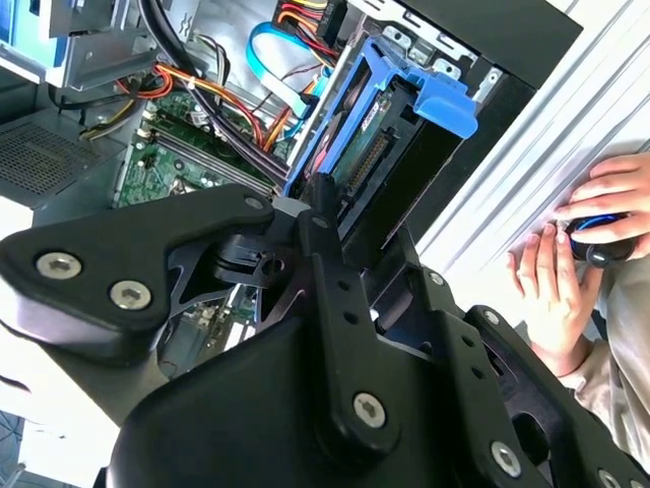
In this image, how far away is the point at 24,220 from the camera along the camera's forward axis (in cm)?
30.7

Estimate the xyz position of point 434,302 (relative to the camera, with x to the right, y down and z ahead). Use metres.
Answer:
(0.031, 0.017, 0.113)

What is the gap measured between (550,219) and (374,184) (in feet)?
1.305

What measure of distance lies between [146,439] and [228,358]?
0.020 m

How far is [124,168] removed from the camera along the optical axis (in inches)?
17.32

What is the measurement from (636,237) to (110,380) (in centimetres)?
49.0

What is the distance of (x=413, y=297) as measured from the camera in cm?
12.1

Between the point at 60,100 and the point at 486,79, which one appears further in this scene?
the point at 60,100

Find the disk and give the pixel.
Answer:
(378, 153)

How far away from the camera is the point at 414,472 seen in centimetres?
6.5

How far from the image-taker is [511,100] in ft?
0.738

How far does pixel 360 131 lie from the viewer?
0.142m

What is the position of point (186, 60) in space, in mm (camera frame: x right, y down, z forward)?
(-104, -137, 302)

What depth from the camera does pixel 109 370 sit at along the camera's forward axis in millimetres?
66

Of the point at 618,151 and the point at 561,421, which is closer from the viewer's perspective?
the point at 561,421

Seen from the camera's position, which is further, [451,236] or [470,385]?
[451,236]

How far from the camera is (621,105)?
1.268 ft

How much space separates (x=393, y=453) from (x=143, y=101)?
1.344 ft
